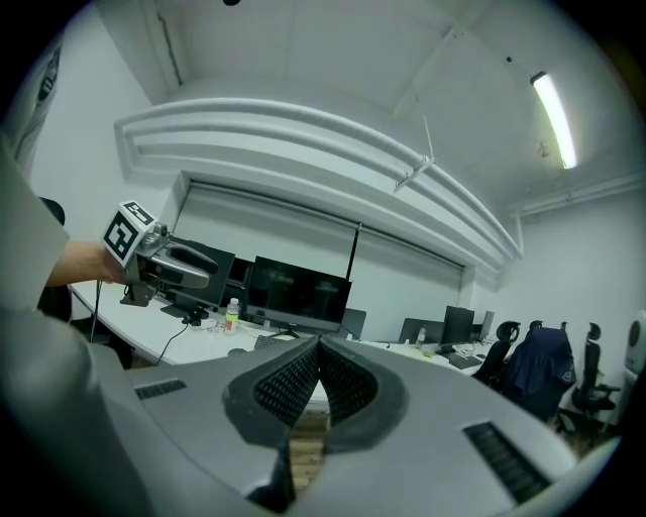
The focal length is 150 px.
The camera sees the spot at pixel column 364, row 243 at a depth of 4.8 feet.
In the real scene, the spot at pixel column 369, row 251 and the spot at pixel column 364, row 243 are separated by 0.3 feet, point to point.
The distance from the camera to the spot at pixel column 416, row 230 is 4.5 feet.
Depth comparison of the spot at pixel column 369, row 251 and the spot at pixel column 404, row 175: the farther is the spot at pixel column 369, row 251.
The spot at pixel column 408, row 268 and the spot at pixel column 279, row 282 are 4.5 feet apart.
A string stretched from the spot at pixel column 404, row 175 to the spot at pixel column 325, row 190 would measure 2.1 feet.
